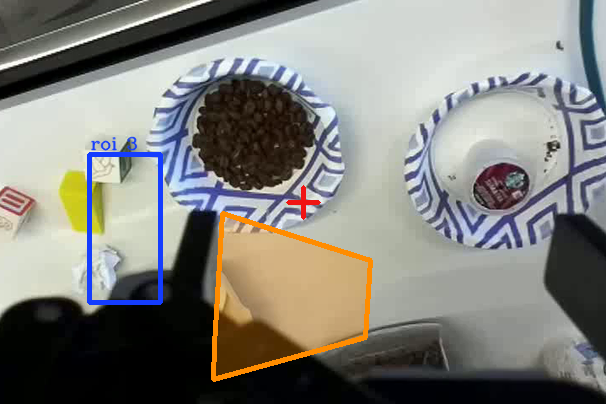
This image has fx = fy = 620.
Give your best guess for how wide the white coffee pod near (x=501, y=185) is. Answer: roughly 4.9 cm
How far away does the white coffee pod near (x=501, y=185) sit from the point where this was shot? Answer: roughly 44.9 cm
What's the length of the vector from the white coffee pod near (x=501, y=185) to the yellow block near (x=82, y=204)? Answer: roughly 32.8 cm
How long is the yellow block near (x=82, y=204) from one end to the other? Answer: roughly 5.4 cm
